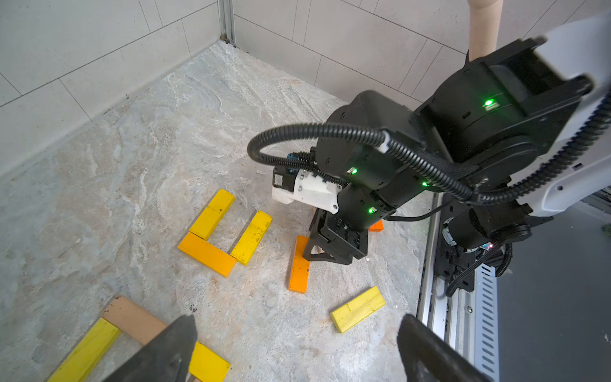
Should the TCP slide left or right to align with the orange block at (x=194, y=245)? Left
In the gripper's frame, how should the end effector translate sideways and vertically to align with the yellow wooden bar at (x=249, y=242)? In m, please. Left 0.078 meters, down 0.130 meters
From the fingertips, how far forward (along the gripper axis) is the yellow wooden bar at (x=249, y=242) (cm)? Approx. 22.2 centimeters
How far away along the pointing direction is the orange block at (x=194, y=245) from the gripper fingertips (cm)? Approx. 20.8 centimeters
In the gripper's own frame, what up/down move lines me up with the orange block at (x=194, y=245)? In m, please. Down 0.125 meters
